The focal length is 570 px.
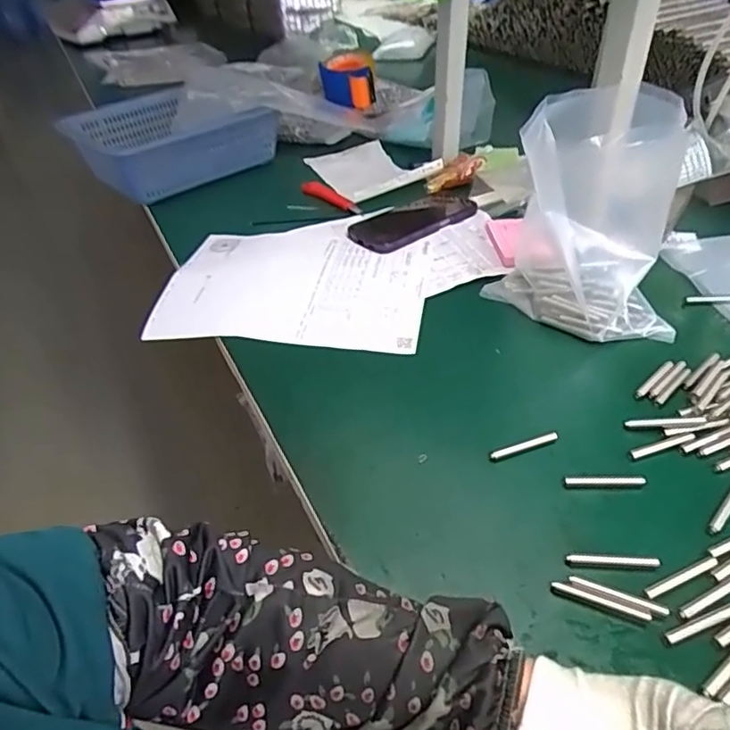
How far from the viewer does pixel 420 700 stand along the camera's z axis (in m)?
0.282

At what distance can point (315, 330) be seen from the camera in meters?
0.591

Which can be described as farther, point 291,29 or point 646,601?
point 291,29

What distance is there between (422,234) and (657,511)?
42.9 centimetres

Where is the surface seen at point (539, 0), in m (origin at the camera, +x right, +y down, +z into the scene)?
(0.407, -0.850, 1.336)

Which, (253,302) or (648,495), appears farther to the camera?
(253,302)

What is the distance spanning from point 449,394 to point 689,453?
194 mm

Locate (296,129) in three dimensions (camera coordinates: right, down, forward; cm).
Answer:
(-12.0, -41.5, 101.0)

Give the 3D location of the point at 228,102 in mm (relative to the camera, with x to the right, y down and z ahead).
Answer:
(-227, -438, 955)

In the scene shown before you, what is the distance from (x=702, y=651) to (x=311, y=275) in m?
0.495

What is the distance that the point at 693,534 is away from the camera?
39.6 centimetres

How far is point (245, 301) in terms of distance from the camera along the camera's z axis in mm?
644

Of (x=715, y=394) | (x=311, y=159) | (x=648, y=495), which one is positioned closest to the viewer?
(x=648, y=495)

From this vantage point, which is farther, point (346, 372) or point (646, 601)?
point (346, 372)

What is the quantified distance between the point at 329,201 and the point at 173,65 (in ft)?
3.456

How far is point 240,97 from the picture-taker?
960mm

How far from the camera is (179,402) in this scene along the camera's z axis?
2.372m

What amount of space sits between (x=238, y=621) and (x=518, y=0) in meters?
1.552

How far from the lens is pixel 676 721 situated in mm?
252

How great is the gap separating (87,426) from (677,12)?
90.95 inches

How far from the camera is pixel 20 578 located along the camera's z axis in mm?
241

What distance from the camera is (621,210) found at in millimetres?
646

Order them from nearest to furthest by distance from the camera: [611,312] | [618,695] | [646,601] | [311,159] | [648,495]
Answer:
1. [618,695]
2. [646,601]
3. [648,495]
4. [611,312]
5. [311,159]
